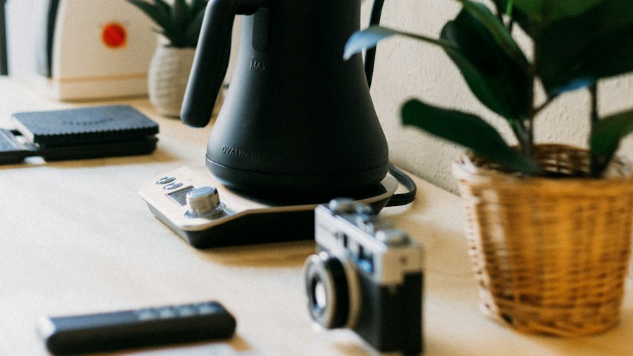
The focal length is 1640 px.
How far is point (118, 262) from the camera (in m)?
1.257
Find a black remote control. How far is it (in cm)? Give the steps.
Position in the image: (135, 329)
Endpoints: (41, 336), (235, 320)
Apparent span = √((235 − 41)² + (336 − 320)²) = 195 px
Real span ≈ 13.1 cm
Distance from the camera = focal length × real span / apparent span = 1640 × 13.1 / 195 = 110.2 cm
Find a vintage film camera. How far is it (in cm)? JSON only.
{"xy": [366, 279], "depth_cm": 109.0}
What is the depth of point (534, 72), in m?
1.103
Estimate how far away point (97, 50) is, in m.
1.917
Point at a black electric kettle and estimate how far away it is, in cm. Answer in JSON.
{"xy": [288, 90], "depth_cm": 129.6}
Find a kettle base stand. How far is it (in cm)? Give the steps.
Position in the image: (236, 211)
Endpoints: (148, 208), (378, 211)
Apparent span = √((378 − 148)² + (211 − 208)²) = 230 px
Real span ≈ 18.2 cm
Distance from the camera = focal length × real span / apparent span = 1640 × 18.2 / 230 = 129.8 cm
